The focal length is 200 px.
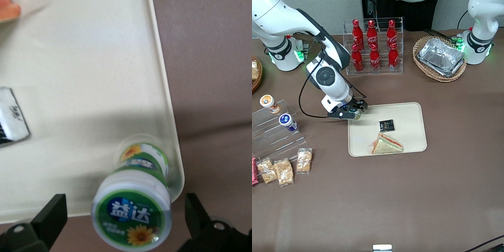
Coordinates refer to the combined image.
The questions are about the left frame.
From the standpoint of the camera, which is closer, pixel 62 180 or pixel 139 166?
pixel 139 166

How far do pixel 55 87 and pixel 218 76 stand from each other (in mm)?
157

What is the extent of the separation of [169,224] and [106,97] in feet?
0.41

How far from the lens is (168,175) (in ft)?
0.68

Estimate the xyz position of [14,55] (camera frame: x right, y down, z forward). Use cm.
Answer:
(-11.0, -7.0, 20.7)

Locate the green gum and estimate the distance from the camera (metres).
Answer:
[137, 202], 0.122 metres

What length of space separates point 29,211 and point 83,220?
6.9 cm

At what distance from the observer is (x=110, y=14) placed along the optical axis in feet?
0.59

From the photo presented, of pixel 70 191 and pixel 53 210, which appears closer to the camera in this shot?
pixel 53 210

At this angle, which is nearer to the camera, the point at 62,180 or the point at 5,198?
the point at 62,180

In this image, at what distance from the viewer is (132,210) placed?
0.406 feet

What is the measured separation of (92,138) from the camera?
0.21 metres

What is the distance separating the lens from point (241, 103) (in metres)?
0.18

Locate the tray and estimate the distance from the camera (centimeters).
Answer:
(75,132), 21.6 centimeters

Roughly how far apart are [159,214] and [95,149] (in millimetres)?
112

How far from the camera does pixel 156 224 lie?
0.403ft

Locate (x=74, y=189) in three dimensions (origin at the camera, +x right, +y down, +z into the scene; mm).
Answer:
(-58, 73, 234)

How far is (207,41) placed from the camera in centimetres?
17.2

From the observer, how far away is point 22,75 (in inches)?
8.31
